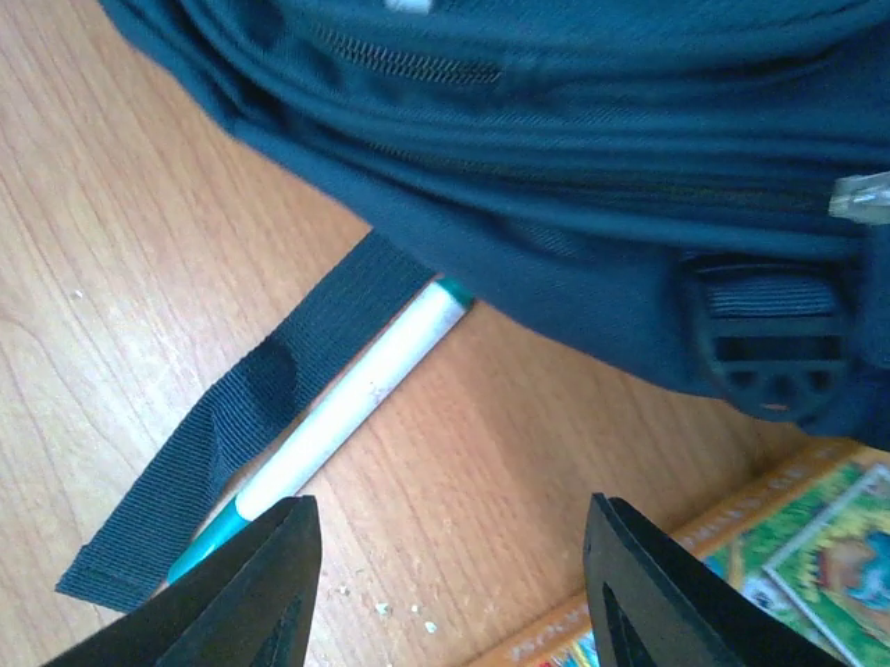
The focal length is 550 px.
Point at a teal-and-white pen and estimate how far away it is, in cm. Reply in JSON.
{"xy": [346, 417], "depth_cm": 15.9}
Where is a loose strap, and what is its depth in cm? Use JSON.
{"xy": [235, 417], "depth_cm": 16.0}
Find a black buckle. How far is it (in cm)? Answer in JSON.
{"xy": [766, 346], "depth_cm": 11.9}
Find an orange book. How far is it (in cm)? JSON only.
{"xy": [751, 570], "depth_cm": 13.2}
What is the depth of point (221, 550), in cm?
7.0
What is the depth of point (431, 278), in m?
0.17
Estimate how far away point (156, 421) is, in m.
0.17
